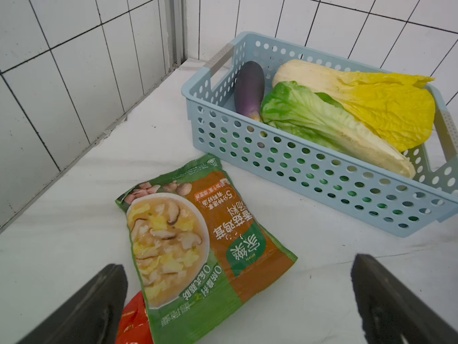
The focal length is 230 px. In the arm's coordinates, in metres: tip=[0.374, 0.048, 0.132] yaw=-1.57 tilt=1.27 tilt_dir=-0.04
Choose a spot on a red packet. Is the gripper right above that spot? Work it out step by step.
Red packet: at (134, 318)
Going straight down, the gripper lands at: (208, 321)
Gap right in the picture ≈ -0.052 m
Gap up in the picture ≈ 0.001 m
Picture right, in the arm's axes = (cos(yaw), sin(yaw)) = (cos(-1.57), sin(-1.57)) = (0.001, -1.000)
Picture up, in the arm's axes = (-sin(yaw), cos(yaw)) = (1.000, 0.001)
Move = gap right × picture right + gap up × picture up = -0.052 × (0.001, -1.000) + 0.001 × (1.000, 0.001) = (0.001, 0.052) m
Target = tip + move = (0.374, 0.048) + (0.001, 0.052) = (0.375, 0.100) m
Distance to move = √(0.001² + 0.052²) = 0.052 m
Lined up (within 0.02 m)? 0.052 ≥ 0.02, so no
